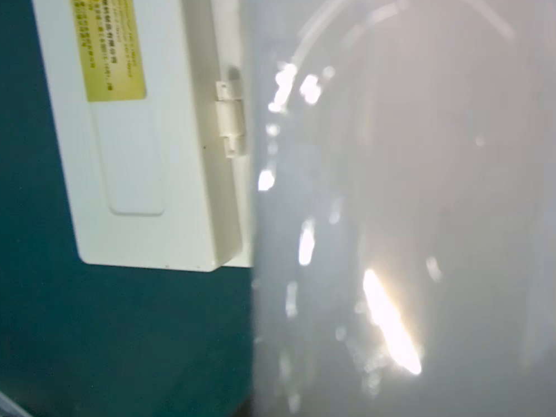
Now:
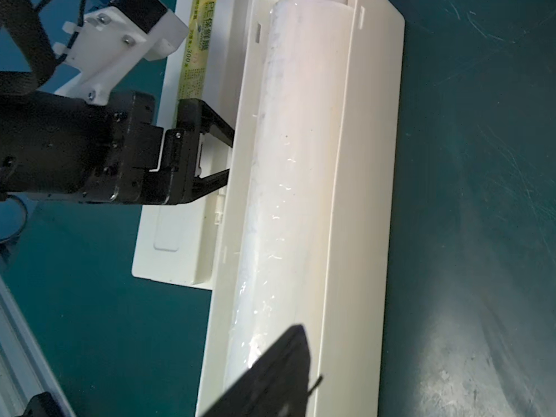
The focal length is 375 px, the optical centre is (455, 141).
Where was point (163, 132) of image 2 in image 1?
moved
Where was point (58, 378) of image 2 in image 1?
[13, 399]
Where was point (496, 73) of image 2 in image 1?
out of view
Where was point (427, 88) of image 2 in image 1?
out of view
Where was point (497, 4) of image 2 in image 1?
out of view
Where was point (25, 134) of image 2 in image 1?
moved
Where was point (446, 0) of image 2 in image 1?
out of view
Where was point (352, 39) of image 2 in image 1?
out of view
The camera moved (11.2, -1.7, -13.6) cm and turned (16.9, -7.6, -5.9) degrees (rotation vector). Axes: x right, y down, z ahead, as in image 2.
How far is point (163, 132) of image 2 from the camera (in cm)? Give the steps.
In image 1: it moved, so can't triangulate
Depth by eye ≈ 25.3 cm
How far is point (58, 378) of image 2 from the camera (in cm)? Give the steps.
In image 1: (13, 399)
Lens distortion: small, but non-square pixels can throw off triangulation
Depth by eye ≈ 36.5 cm
